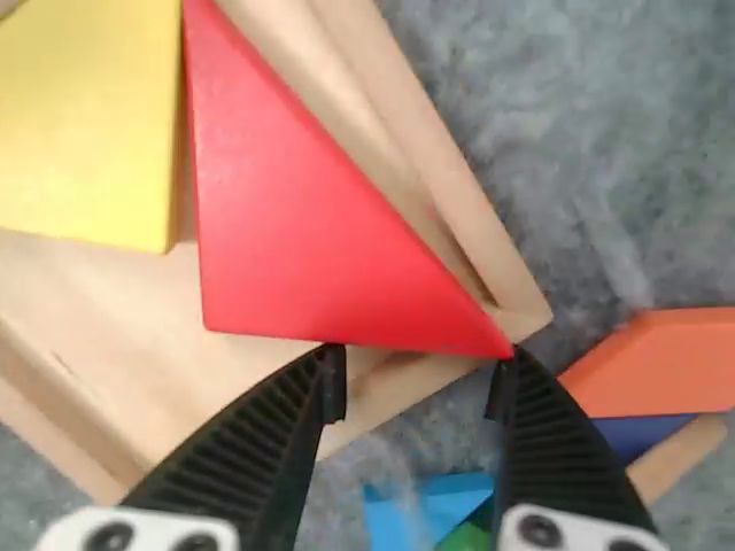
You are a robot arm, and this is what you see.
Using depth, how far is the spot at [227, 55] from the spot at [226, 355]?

6.8 cm

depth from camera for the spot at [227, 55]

9.8 cm

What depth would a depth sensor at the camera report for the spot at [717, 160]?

11.6 cm

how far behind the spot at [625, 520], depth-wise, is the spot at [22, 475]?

6.6 cm

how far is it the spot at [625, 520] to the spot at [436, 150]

7.1 cm

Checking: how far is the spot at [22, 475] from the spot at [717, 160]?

19.1 cm

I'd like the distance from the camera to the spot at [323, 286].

11.3 cm

